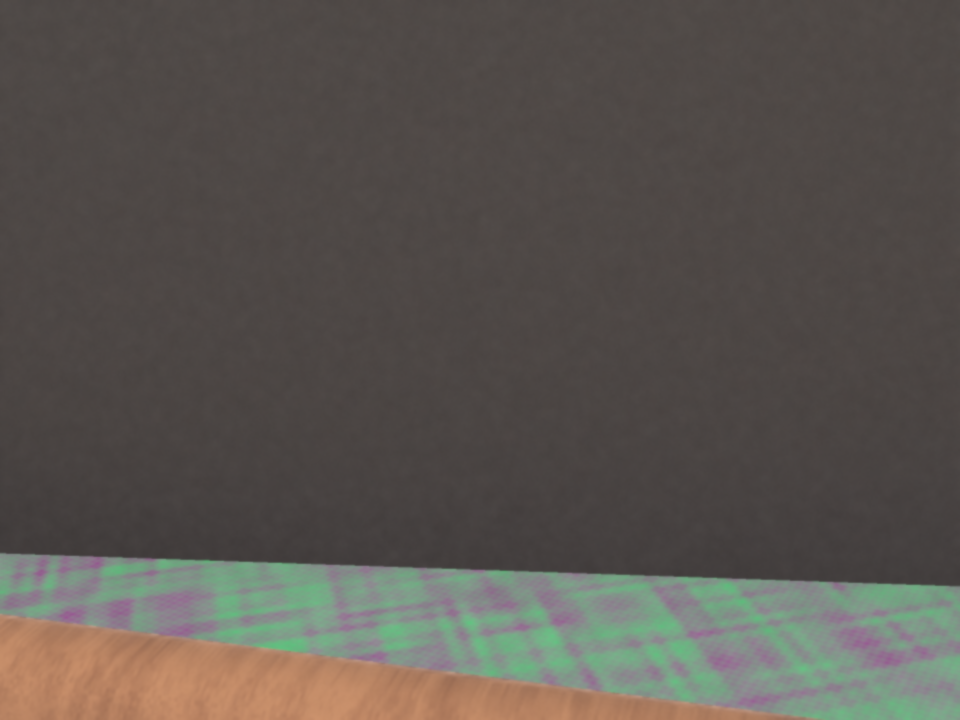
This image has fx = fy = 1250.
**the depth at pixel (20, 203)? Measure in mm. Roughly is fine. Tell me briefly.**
The distance from the camera to pixel (20, 203) is 262 mm.

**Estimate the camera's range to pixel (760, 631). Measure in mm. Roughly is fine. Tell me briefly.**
The camera sees pixel (760, 631) at a depth of 245 mm.

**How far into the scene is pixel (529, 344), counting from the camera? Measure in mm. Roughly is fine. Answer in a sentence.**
From the look of it, pixel (529, 344) is 256 mm from the camera.

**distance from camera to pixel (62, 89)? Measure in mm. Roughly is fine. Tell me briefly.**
Measured from the camera, pixel (62, 89) is 253 mm away.

